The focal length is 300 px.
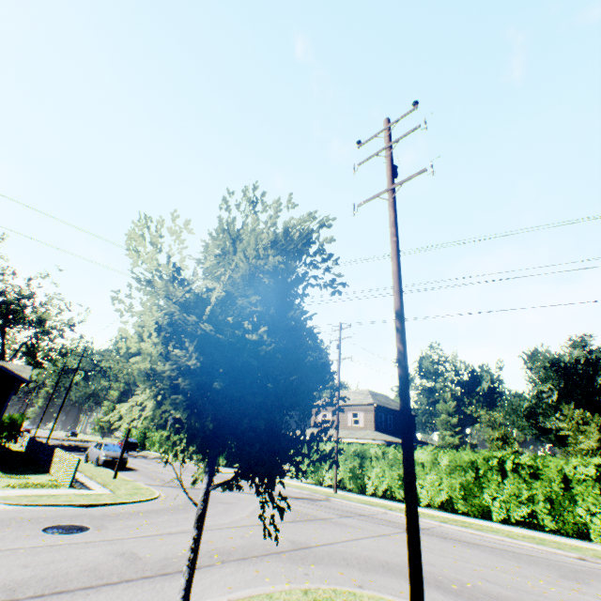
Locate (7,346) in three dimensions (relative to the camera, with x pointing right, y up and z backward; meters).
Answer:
(-65.34, -10.17, -67.12)

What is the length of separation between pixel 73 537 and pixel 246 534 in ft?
15.1

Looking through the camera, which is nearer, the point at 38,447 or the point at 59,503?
the point at 59,503

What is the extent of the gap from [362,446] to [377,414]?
50.6ft

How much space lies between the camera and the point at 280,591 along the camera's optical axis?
574 centimetres

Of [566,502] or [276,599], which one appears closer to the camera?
[276,599]

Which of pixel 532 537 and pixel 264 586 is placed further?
pixel 532 537

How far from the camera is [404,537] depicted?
10766 mm

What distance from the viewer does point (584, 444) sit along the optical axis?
1169 inches

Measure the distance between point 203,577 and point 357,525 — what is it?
25.5 feet

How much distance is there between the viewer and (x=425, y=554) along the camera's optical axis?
9.05m

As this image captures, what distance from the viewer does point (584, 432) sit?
2973 cm

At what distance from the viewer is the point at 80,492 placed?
12.6 meters

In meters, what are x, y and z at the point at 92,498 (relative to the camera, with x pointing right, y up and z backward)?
(-8.20, -7.79, -11.84)

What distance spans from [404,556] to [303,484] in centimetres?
1578

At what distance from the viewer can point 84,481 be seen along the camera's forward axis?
15.4m

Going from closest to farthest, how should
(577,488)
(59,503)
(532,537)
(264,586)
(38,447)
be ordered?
(264,586), (59,503), (532,537), (577,488), (38,447)

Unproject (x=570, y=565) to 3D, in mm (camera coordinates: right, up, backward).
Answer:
(8437, -8290, -9391)

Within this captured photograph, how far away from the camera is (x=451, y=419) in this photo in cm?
7119

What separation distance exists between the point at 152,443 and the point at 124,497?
38420 millimetres

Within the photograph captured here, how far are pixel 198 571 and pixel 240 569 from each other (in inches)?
36.1

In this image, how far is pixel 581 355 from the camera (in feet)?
169

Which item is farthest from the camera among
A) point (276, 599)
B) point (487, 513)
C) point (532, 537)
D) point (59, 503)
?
point (487, 513)
